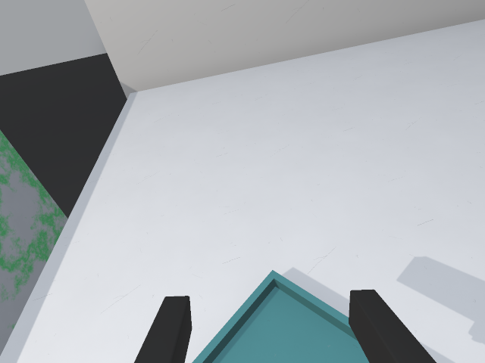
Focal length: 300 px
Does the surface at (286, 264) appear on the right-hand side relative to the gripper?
Yes
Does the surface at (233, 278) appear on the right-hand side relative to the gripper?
No
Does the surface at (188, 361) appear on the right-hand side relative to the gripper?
No
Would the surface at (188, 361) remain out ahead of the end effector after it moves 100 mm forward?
No
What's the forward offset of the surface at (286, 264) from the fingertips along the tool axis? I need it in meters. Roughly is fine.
0.13 m
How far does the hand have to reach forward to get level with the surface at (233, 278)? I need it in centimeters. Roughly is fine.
13 cm
